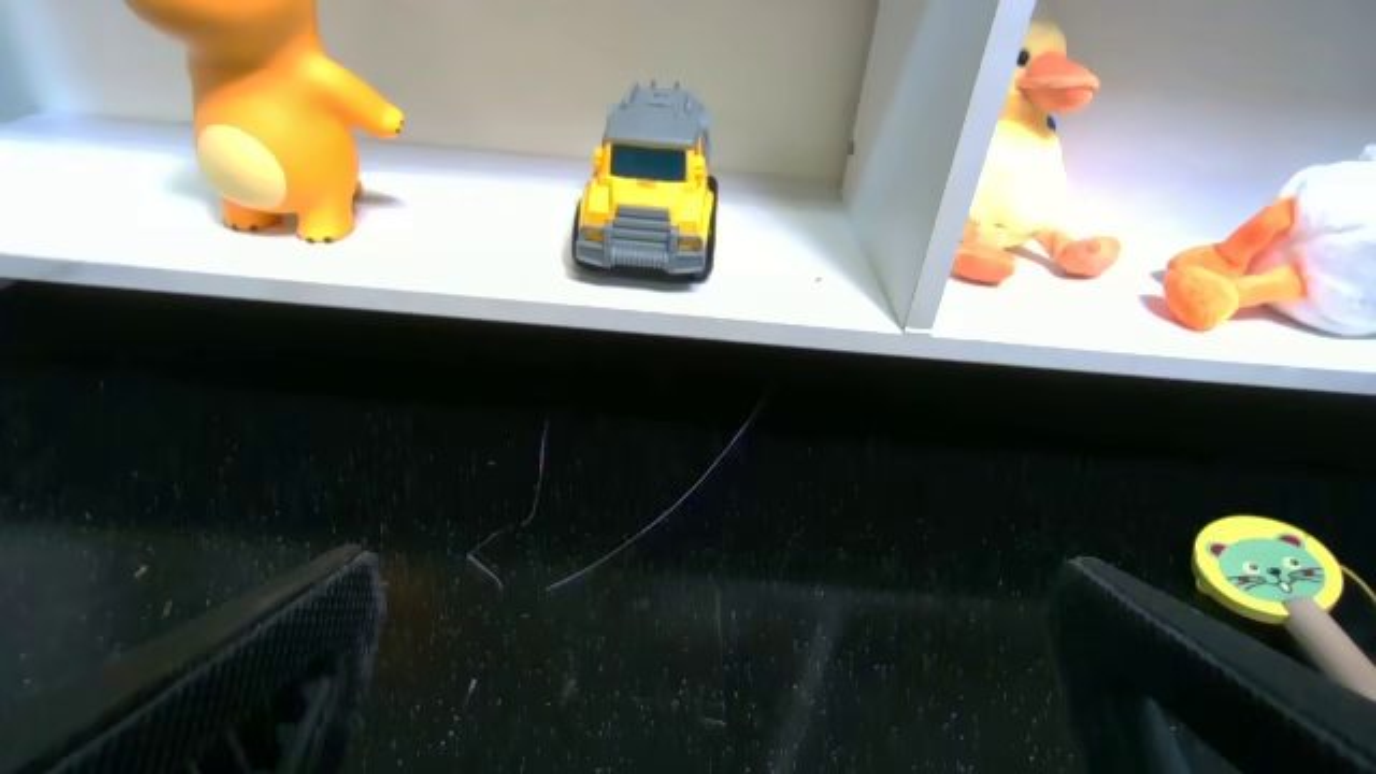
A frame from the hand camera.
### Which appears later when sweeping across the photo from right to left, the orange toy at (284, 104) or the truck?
the orange toy

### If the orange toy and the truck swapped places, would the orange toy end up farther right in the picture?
yes

